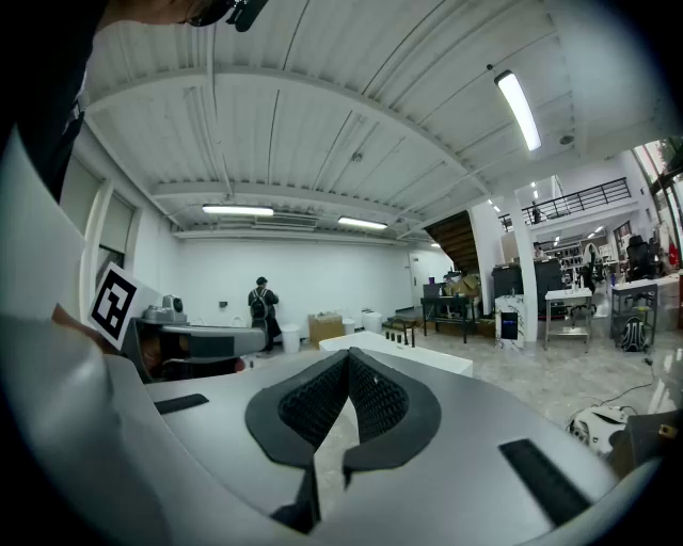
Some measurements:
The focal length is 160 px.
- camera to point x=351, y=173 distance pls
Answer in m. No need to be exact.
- 2.27 m
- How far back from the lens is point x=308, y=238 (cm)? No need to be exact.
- 376 cm
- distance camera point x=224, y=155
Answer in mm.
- 1474 mm
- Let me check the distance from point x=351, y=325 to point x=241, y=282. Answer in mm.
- 2748 mm
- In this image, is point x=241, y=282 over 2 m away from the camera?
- yes
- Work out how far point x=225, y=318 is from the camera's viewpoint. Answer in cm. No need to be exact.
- 301 cm
